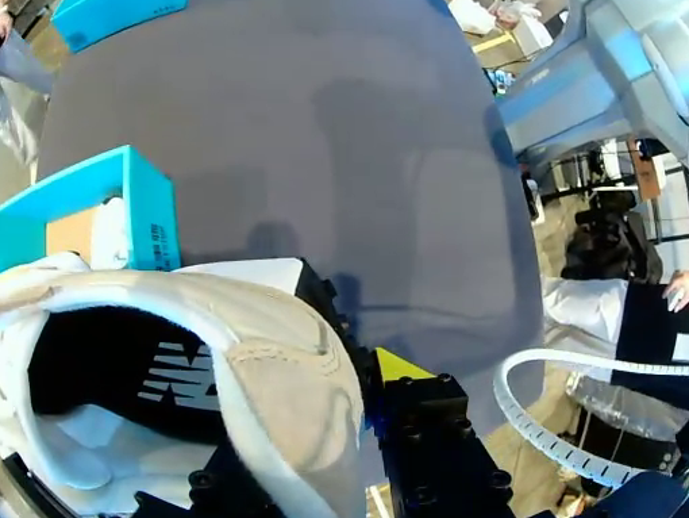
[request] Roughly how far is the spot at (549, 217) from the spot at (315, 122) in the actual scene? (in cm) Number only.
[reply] 177.8
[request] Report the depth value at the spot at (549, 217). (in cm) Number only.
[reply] 151.5
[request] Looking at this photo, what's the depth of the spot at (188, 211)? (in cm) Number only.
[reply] 36.3
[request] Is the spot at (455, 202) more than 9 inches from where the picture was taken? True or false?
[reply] True
